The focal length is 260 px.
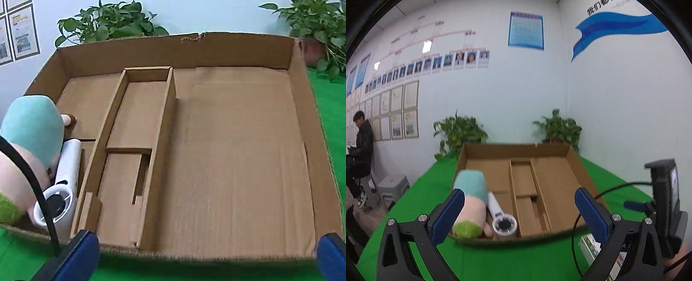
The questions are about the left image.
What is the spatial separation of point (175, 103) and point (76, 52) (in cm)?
25.1

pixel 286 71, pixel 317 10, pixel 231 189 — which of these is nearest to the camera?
pixel 231 189

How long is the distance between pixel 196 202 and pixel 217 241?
0.187 feet

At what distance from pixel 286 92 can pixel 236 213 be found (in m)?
0.233

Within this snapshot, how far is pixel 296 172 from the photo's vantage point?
318 mm

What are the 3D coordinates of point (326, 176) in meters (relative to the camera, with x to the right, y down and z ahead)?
(0.172, 0.040, 0.253)

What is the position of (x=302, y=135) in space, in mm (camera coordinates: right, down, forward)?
(188, -9, 344)

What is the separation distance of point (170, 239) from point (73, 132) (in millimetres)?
255

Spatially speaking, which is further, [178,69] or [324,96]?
[324,96]

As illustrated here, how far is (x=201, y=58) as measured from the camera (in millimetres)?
462

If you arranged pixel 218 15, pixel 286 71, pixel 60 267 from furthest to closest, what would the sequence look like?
pixel 218 15 → pixel 286 71 → pixel 60 267

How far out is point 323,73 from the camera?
89.1cm

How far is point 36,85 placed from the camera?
16.95 inches

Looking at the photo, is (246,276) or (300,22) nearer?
(246,276)

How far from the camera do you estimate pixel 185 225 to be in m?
0.304

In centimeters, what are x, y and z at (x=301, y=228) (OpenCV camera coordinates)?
(15.3, 10.6, 27.1)

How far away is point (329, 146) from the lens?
1.474 ft

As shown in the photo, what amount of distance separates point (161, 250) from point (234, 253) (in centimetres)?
8.5

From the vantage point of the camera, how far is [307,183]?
0.304 metres

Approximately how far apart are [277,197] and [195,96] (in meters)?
0.217

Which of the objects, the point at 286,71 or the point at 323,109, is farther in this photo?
the point at 323,109

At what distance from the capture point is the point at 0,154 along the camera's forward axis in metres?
0.299

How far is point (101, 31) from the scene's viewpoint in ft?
3.544
